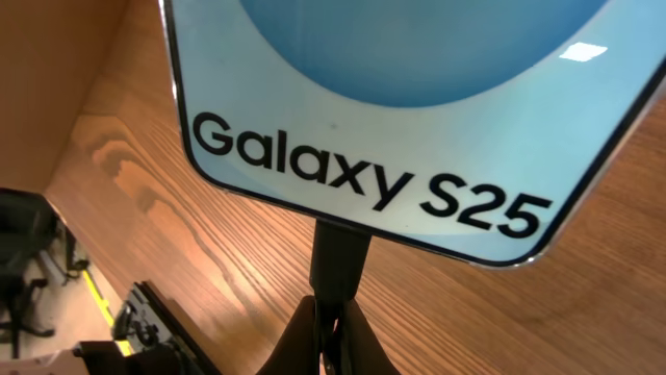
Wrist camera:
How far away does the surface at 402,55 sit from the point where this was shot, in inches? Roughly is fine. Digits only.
2
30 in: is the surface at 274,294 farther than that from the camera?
No.
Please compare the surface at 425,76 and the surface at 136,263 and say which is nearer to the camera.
surface at 425,76
